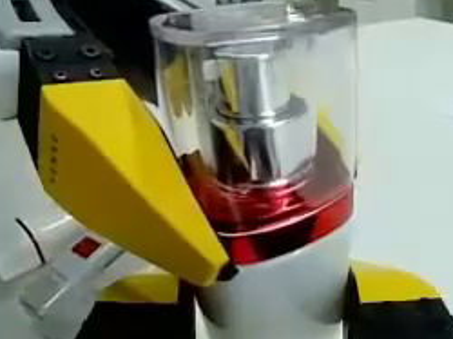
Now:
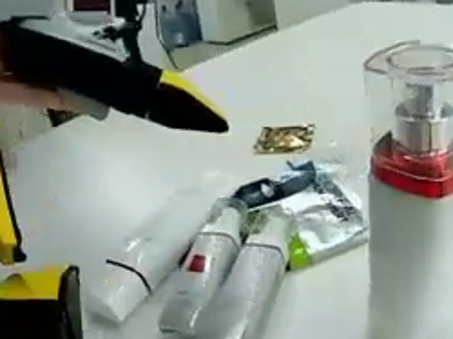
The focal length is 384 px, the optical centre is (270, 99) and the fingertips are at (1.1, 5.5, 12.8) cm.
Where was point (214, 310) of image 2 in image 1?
[74, 301]
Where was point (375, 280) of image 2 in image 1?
out of view
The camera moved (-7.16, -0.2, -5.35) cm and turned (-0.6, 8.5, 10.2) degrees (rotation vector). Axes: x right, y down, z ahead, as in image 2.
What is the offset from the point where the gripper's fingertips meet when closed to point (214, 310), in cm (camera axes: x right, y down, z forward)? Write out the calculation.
In image 1: (74, 301)
Lens distortion: too large to triangulate
Depth ≈ 19.9 cm
Right of the camera ≈ -3.3 cm
Down from the camera ≈ 12.4 cm
Offset = (right, down, depth) - fingertips = (-3.3, 12.4, 19.9) - (1.1, 5.5, 12.8) = (-4.4, 6.9, 7.1) cm
Between the fingers? no
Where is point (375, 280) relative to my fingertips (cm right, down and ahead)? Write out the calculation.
In image 1: out of view, so can't triangulate
Depth ≈ 17.1 cm
Right of the camera ≈ 5.2 cm
Down from the camera ≈ 9.0 cm
Offset = (right, down, depth) - fingertips = (5.2, 9.0, 17.1) - (1.1, 5.5, 12.8) = (4.1, 3.5, 4.3) cm
Between the fingers? no
